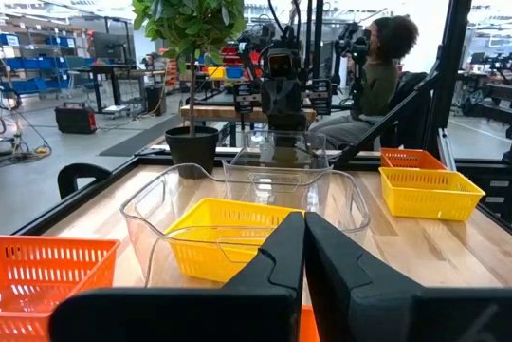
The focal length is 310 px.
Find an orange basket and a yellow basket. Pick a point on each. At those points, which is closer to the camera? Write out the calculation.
Orange basket: pixel (396, 158), depth ≈ 72.3 cm
Yellow basket: pixel (426, 194), depth ≈ 52.6 cm
Compare the depths: 52.6 < 72.3
Answer: yellow basket
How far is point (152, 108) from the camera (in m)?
5.768
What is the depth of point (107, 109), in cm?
536.9
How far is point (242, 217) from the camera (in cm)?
46.4
